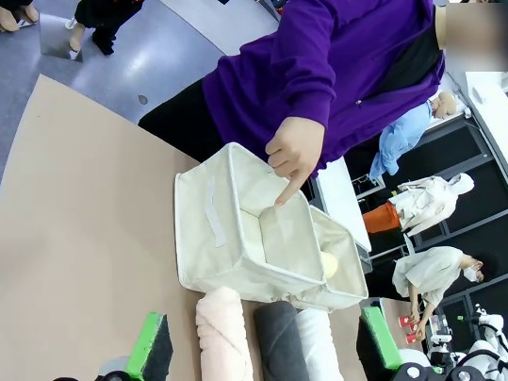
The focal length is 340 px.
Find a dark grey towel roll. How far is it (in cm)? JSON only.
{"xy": [284, 365], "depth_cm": 58.1}
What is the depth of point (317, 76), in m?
0.476
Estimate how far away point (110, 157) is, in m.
0.495
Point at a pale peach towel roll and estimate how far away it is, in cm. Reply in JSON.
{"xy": [227, 379], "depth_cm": 44.7}
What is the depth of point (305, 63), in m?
0.479
